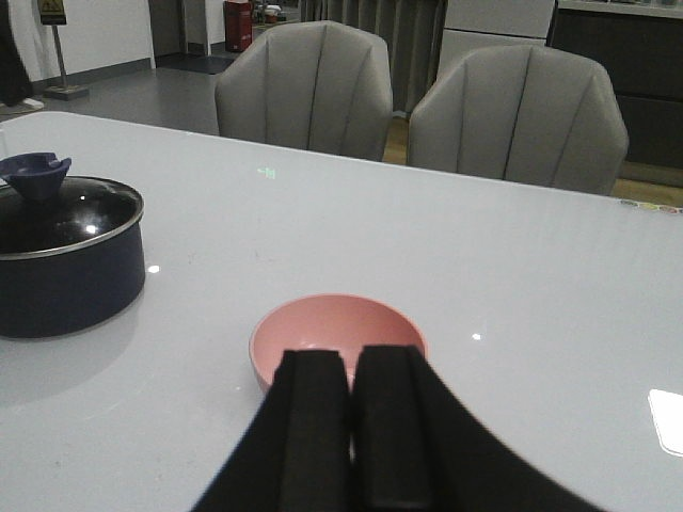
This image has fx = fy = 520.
Seen from the camera, pixel (469, 291) lies at a depth of 23.0in.
Measured from the camera, pixel (372, 193) is 32.3in away.
Along the camera's viewing axis, pixel (76, 368) is 17.5in out.
The estimated depth of pixel (138, 426) from the camera is 15.5in.
